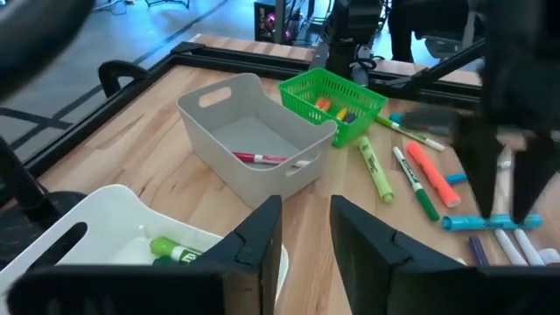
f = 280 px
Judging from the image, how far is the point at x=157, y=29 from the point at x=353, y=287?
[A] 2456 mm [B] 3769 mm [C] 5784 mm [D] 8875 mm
[B] 3769 mm

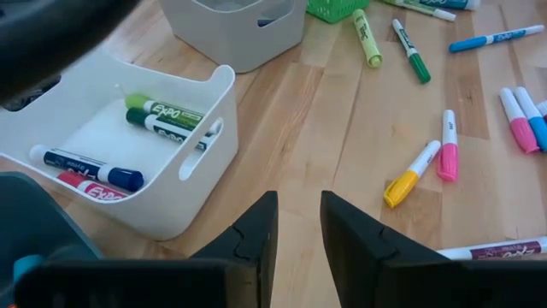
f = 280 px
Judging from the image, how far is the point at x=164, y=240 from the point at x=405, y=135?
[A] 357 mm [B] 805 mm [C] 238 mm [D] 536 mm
[C] 238 mm

